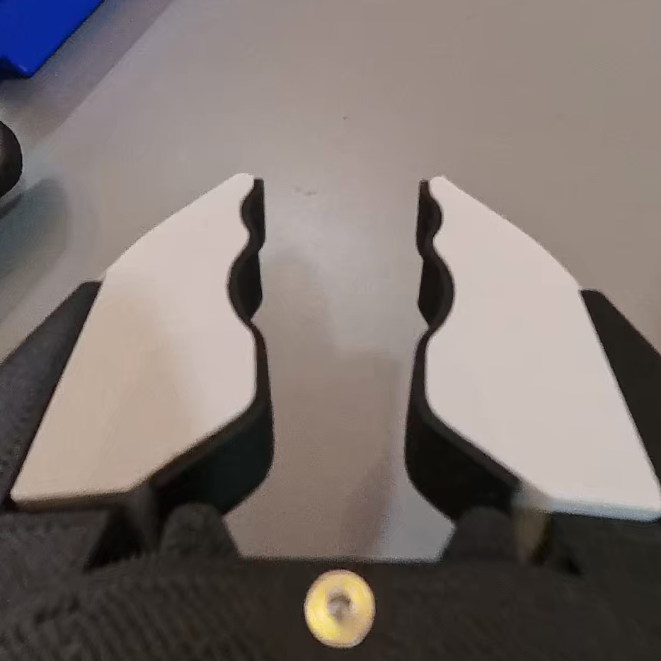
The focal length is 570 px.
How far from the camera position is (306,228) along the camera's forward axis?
23.2cm

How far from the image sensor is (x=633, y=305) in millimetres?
167

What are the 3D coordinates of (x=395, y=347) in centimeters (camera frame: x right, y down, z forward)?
(2.2, 0.3, 19.6)

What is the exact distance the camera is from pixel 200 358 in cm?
8.3

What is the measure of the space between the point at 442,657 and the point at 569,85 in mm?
211

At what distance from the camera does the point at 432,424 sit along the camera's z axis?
0.248 ft

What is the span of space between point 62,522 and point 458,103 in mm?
211

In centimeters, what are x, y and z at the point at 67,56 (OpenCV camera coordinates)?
(-19.3, -20.4, 39.0)

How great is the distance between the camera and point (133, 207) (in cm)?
28.6

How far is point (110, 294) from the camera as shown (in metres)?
0.09

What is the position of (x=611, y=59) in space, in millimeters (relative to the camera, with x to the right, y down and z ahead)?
(109, -106, 200)

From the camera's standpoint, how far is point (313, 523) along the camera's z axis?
0.610 ft

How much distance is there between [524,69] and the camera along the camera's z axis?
0.21 meters

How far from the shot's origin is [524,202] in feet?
0.64
